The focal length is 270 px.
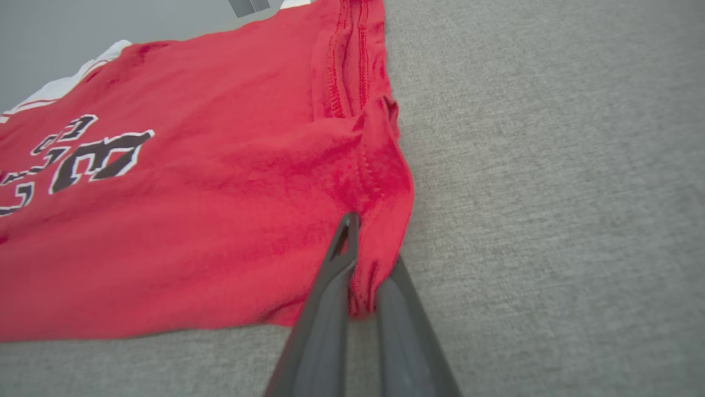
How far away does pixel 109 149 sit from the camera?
16.1cm

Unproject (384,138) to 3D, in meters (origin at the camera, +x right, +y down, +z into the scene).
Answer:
(0.012, -0.022, 0.103)

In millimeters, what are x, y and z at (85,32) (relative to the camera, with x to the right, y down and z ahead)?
(-573, -354, 546)

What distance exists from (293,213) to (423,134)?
0.068 m

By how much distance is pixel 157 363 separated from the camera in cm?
9.8

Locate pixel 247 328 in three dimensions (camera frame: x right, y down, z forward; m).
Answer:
(-0.038, 0.047, 0.096)

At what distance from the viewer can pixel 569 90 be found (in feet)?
0.391

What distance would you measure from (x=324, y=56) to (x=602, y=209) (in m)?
0.150

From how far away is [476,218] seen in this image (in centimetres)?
9.9

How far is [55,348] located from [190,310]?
0.073m

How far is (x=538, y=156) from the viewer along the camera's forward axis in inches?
4.16

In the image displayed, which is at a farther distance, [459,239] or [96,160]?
[96,160]

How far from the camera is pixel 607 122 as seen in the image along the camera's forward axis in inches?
4.21

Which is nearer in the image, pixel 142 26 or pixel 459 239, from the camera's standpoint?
pixel 459 239

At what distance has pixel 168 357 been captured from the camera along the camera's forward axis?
0.098m

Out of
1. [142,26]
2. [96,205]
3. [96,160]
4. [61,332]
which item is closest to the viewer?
[61,332]

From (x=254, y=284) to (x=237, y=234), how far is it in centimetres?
2.2

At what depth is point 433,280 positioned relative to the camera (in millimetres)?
92

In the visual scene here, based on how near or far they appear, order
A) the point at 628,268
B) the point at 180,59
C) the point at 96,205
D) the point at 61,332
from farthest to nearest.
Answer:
the point at 180,59
the point at 96,205
the point at 61,332
the point at 628,268

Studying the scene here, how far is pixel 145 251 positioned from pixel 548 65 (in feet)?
0.673

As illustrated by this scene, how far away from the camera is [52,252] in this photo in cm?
12.4

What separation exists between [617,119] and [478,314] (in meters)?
0.098

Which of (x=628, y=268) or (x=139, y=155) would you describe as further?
(x=139, y=155)
